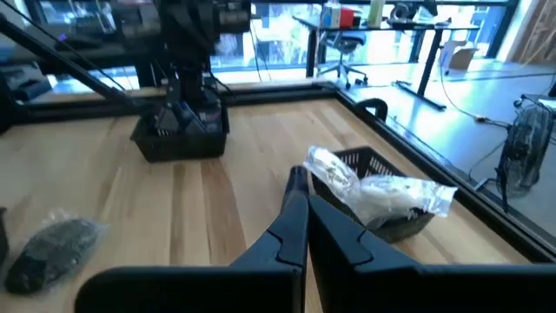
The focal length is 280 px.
How far does the point at <439, 39> lie from the point of view of this shot?
Answer: Roughly 8.8 feet.
From where the camera stands, is the point at <35, 164> or the point at <106, 215> closer?
Answer: The point at <106, 215> is the nearer one.
The point at <69, 144> — depth?
Answer: Estimated at 1.7 feet.
For this image, determine the depth of the point at <351, 84>.
Answer: Its depth is about 10.9 feet.
